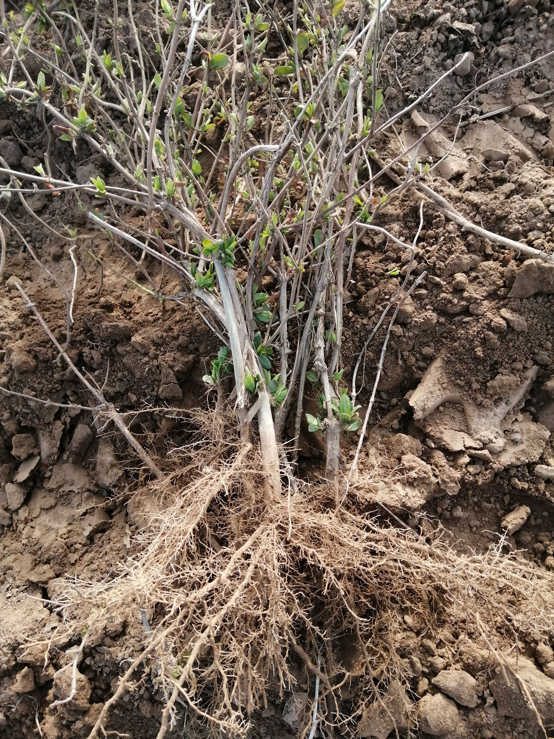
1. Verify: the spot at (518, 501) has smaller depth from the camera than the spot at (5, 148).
yes
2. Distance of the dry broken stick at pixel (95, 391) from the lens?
It's roughly 0.537m from the lens.
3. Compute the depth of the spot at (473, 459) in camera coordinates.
Estimated at 0.520m.
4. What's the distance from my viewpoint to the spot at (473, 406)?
0.530m.
